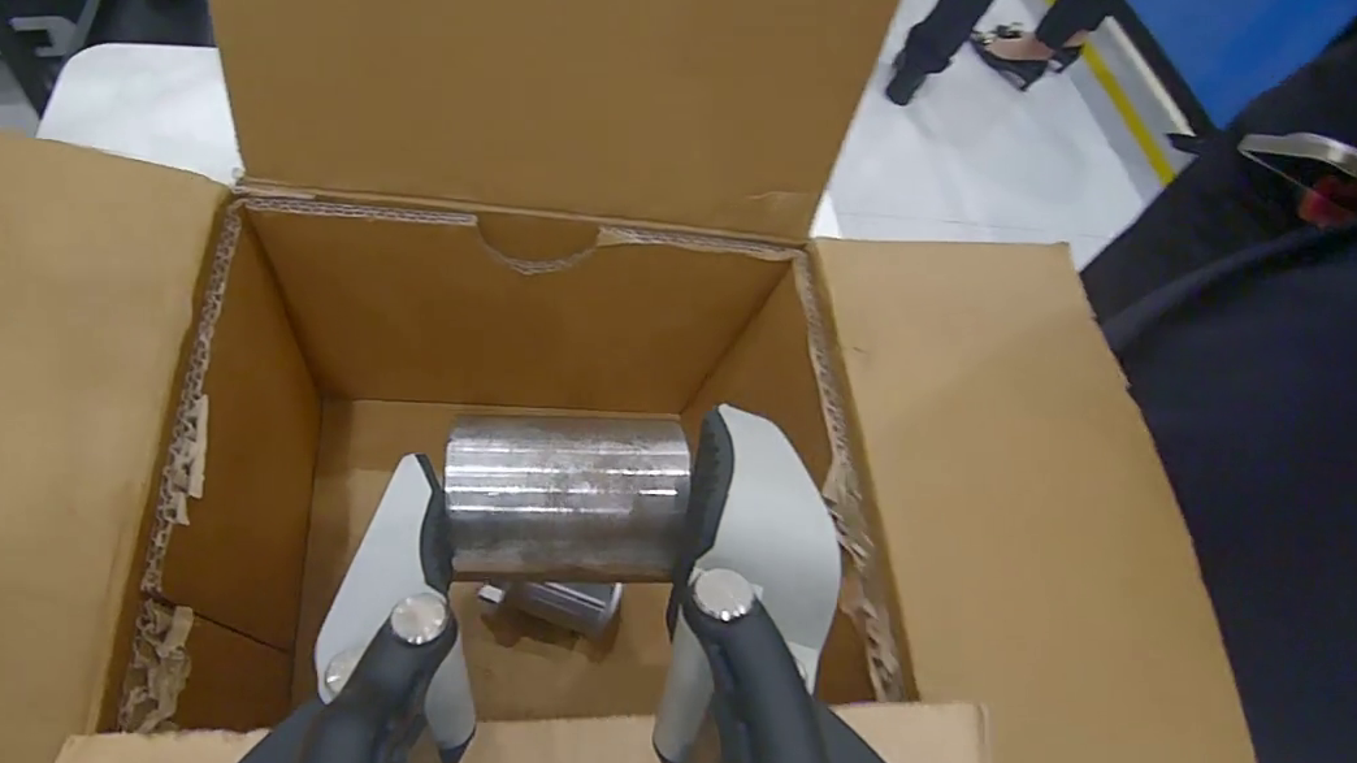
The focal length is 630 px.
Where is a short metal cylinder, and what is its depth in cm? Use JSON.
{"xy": [559, 512], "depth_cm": 11.5}
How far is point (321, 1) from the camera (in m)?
0.181
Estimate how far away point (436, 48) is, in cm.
19.5
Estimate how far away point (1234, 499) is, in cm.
21.3
